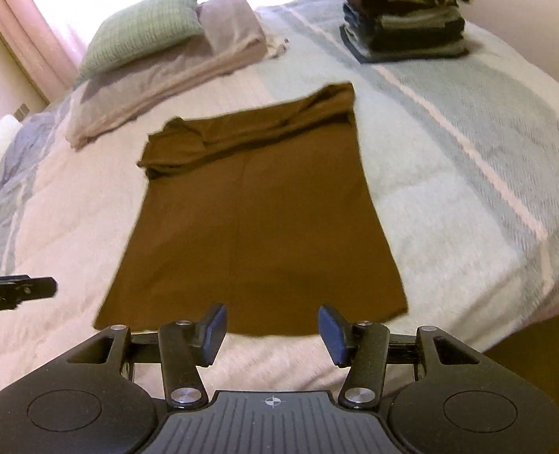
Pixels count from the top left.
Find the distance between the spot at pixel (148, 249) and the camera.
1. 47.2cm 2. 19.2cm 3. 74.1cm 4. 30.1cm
1.
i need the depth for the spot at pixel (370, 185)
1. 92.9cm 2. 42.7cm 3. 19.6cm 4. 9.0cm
2.
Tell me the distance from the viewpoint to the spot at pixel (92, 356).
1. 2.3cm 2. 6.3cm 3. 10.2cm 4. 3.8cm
2.
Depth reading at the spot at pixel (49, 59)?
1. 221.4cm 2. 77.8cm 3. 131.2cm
3.
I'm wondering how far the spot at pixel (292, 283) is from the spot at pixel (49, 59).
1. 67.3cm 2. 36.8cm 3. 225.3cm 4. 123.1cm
3.
